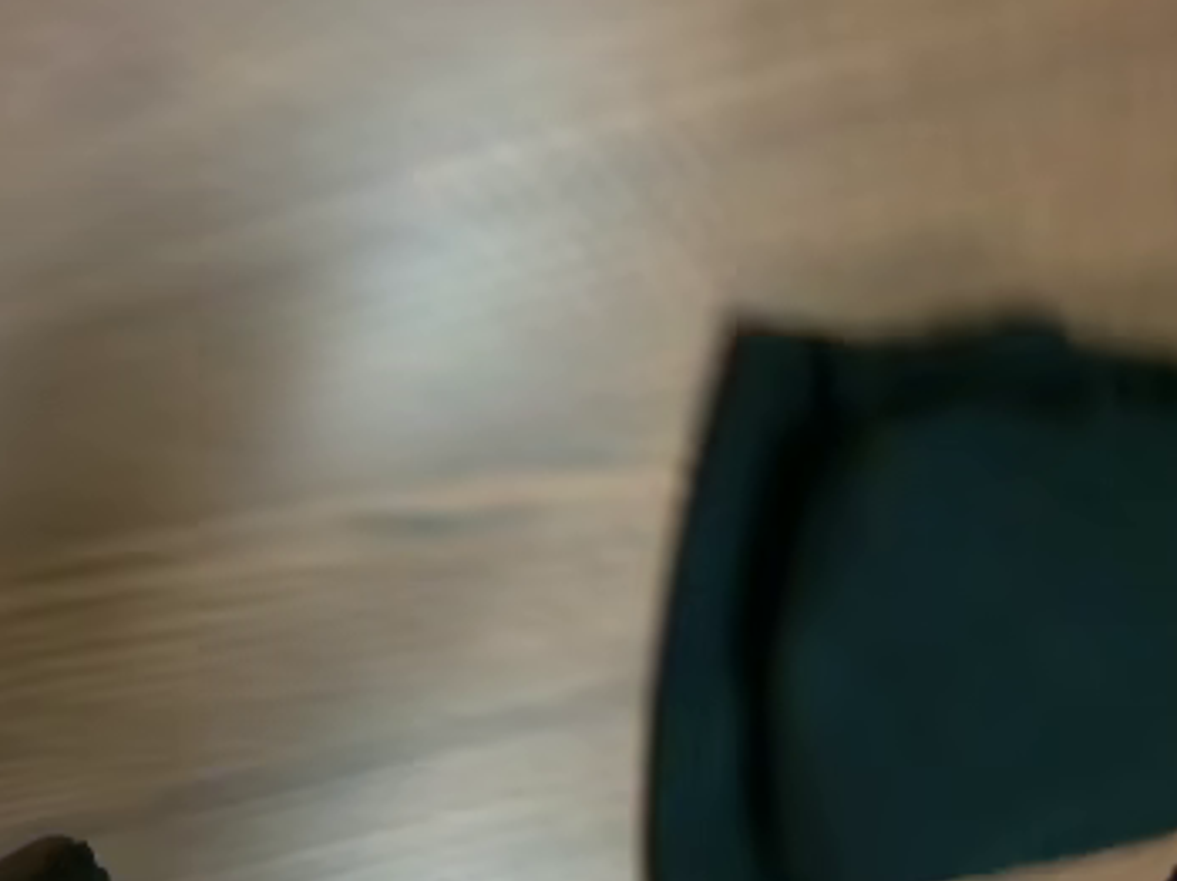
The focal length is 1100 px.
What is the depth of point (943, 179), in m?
0.332
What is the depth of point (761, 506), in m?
0.329
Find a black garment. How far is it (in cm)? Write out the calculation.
Location: (1013, 522)
Opposite edges: (995, 331), (995, 869)
Size in the image = 869 - 331 = 538 px
Real size: about 17.5 cm
Depth = focal length * real size / size in the image = 1100 * 17.5 / 538 = 35.8 cm
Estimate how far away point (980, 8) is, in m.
0.326
